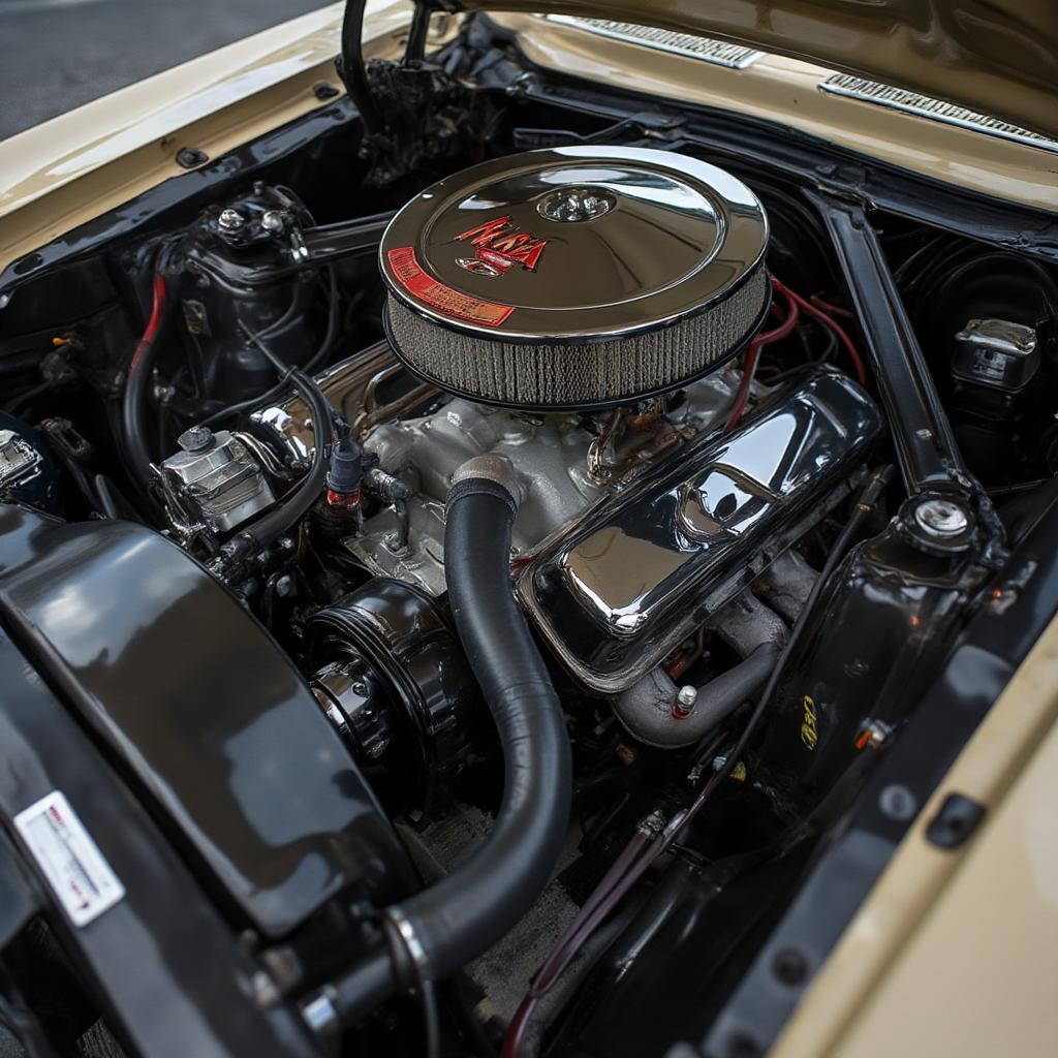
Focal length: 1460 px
Prompt: Determine the physical width of the chrome valve cover near (696, 532). [m]
Response: 0.13 m

Prompt: I want the one farther from the camera, the round air filter element or the hose clamp near (407, 943).
Response: The round air filter element

Prompt: Which is of larger size, the hose clamp near (407, 943) or the round air filter element?
Response: The round air filter element

Prompt: So how far is the chrome valve cover near (696, 532) from the round air filter element near (577, 277) in m?
Response: 0.25 m

